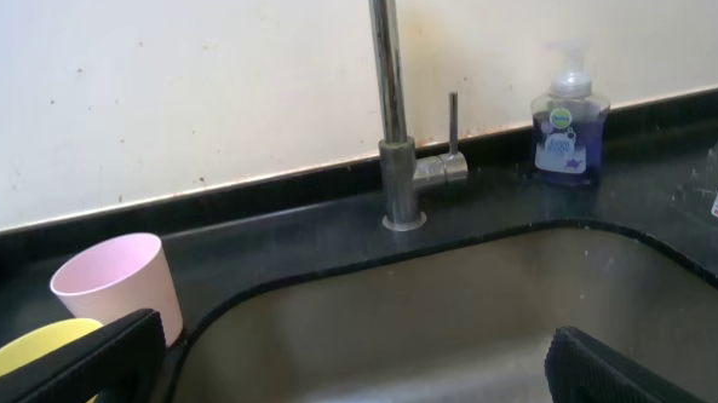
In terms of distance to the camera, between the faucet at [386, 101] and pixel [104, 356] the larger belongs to the faucet at [386, 101].
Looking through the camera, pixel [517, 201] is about 33 cm away.
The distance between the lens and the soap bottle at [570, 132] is 33 cm.
